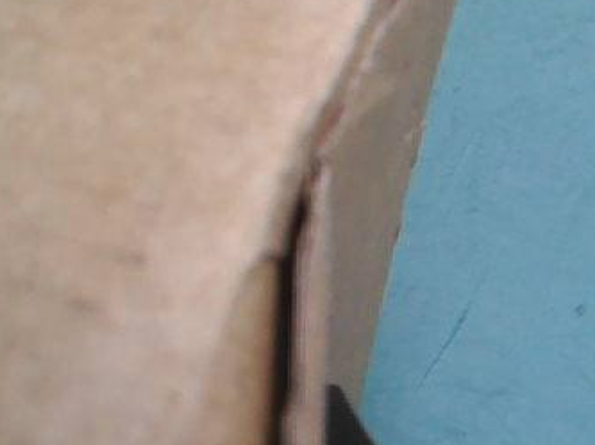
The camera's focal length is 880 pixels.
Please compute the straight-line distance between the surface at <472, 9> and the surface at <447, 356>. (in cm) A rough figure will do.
13 cm
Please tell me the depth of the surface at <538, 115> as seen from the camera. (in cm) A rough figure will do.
31 cm
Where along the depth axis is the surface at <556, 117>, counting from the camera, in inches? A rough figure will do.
12 in
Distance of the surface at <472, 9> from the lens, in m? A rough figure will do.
0.32 m
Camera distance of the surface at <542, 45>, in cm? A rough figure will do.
32 cm
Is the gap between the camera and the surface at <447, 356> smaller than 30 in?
yes
